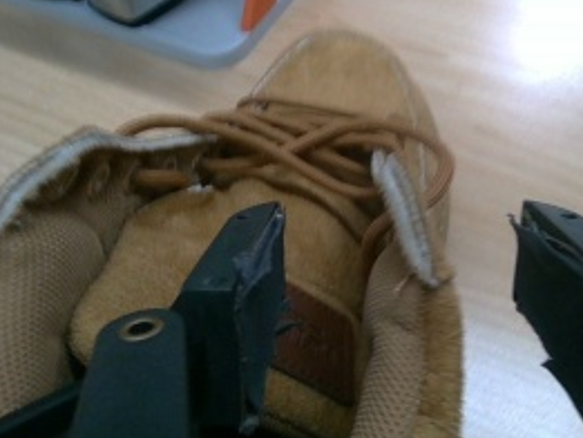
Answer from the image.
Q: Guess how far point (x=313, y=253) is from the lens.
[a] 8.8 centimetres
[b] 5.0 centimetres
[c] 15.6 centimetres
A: c
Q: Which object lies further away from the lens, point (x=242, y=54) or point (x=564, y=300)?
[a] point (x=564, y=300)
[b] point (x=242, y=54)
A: b
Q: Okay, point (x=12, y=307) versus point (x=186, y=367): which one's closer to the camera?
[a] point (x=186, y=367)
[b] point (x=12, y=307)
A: a
